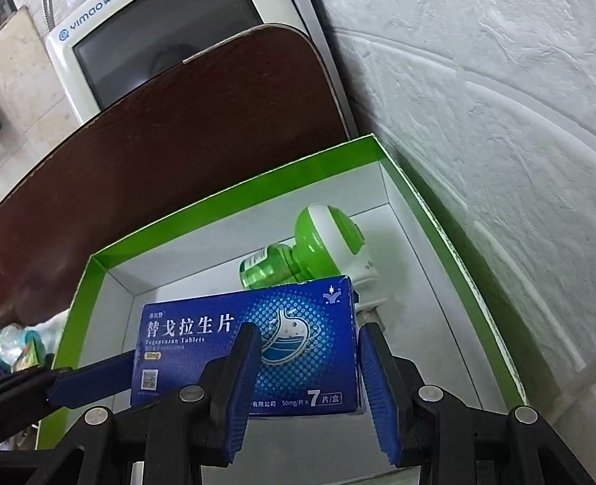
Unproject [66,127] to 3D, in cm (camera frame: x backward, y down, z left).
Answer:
(-63.3, -28.6, 57.7)

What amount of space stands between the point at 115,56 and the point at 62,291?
0.823ft

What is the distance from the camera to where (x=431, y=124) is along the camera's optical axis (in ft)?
0.494

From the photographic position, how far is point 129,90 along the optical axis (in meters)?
0.230

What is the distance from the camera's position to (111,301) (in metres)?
0.269

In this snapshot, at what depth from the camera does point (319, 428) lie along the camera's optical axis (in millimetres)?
162

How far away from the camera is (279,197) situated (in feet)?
0.811

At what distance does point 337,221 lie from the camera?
0.188 meters

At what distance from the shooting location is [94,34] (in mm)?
201

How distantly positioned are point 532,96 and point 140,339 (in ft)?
0.607

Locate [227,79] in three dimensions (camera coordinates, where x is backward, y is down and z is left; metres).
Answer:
(-0.206, -0.113, 0.050)

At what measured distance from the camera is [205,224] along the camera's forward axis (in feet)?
0.839

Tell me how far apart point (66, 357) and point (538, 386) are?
0.307 meters

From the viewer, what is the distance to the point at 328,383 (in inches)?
4.19

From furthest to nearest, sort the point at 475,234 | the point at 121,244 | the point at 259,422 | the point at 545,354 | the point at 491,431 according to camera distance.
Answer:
the point at 121,244 → the point at 259,422 → the point at 475,234 → the point at 545,354 → the point at 491,431

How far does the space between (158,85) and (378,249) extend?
0.199 m

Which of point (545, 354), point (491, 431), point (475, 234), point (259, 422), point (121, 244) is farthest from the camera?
point (121, 244)

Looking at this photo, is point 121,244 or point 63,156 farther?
point 121,244

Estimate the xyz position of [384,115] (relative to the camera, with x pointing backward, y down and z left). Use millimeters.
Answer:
(-218, -91, -62)

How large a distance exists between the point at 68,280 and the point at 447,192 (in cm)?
35.7

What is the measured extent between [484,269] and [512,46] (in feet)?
0.388

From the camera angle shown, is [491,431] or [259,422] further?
[259,422]

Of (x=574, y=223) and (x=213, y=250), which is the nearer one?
(x=574, y=223)
